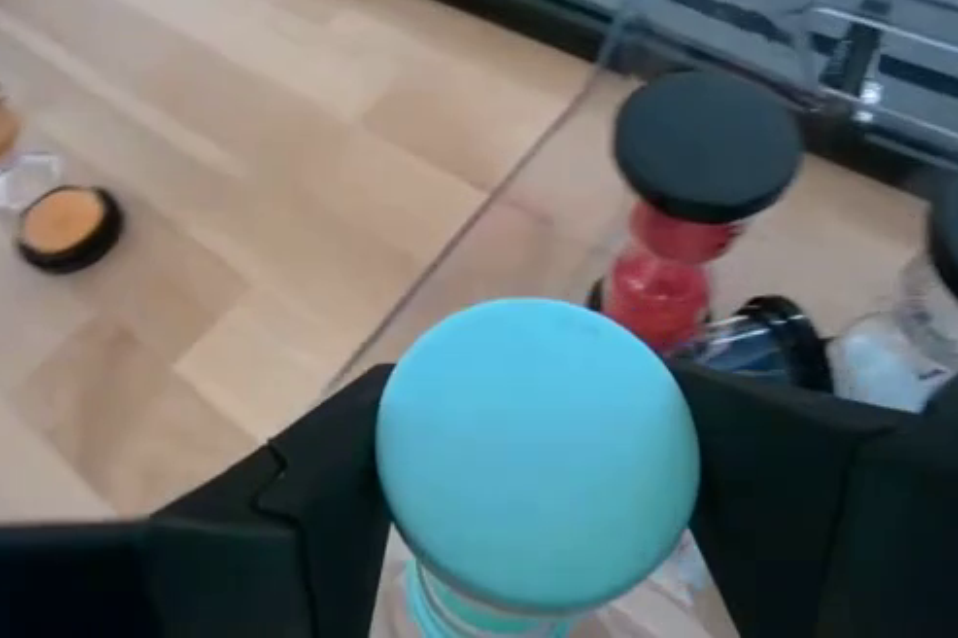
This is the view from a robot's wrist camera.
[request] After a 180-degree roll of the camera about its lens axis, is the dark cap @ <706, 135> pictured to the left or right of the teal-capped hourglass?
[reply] left
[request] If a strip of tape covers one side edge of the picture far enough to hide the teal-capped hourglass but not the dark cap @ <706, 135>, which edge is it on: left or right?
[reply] left
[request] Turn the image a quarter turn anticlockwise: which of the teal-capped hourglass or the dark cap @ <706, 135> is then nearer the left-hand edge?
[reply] the dark cap
